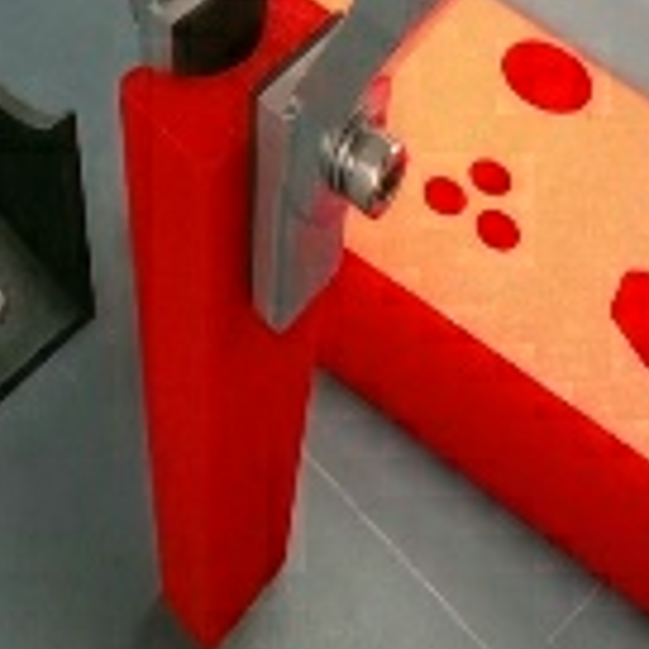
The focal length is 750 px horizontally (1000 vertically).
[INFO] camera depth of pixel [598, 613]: 26.0 centimetres
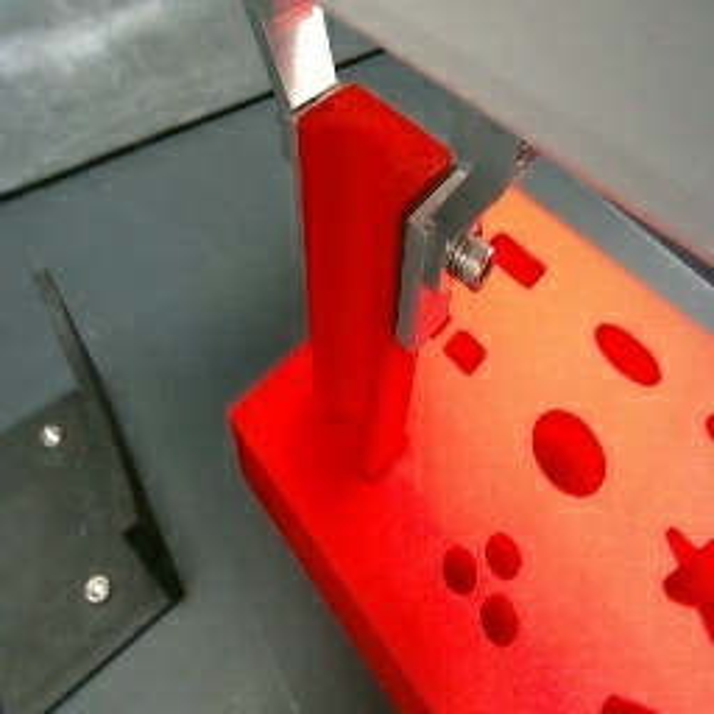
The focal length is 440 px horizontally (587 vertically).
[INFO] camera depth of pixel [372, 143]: 12.4 centimetres
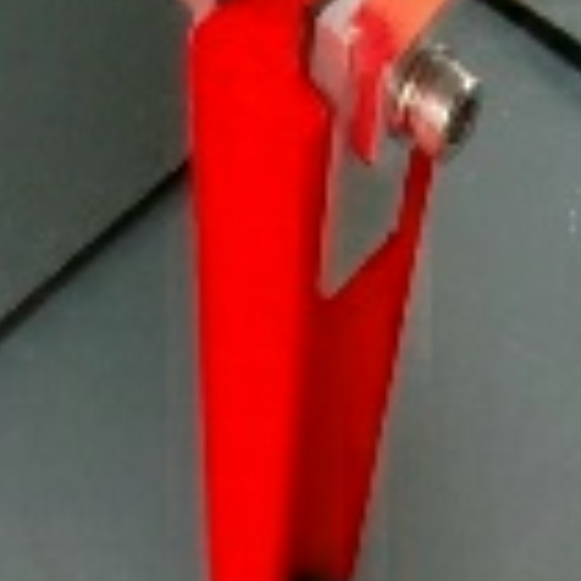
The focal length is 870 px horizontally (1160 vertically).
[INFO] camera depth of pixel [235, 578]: 21.9 centimetres
